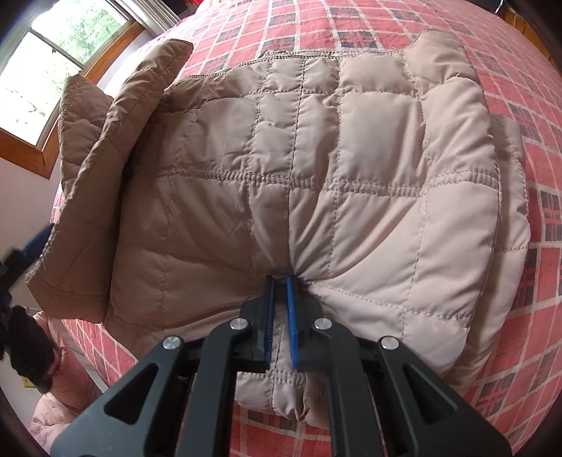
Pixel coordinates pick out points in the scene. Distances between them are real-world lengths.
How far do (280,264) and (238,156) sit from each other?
6.9 centimetres

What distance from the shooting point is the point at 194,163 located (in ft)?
0.428

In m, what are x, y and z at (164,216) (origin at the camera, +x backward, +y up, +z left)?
(-0.126, 0.007, 0.078)

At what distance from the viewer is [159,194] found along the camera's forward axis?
0.130 metres

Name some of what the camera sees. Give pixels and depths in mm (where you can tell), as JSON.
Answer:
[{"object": "red plaid cover", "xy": [386, 24]}, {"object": "beige quilted jacket", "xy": [317, 175], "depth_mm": 114}, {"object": "window", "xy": [53, 70]}]

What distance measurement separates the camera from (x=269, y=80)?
0.133m

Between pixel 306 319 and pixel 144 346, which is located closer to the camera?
pixel 306 319

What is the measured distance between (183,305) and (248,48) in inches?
10.44

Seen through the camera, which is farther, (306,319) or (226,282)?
(226,282)

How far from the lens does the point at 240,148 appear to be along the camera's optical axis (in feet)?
0.409

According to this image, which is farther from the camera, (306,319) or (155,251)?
(155,251)

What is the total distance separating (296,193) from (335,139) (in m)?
0.039

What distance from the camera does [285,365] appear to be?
100 mm

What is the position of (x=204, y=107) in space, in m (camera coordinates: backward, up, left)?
(-0.142, 0.096, 0.062)

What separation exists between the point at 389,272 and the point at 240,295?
0.082m

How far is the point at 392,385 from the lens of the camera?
0.047m

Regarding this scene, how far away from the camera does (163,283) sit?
4.83 inches

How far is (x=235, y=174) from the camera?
0.122m
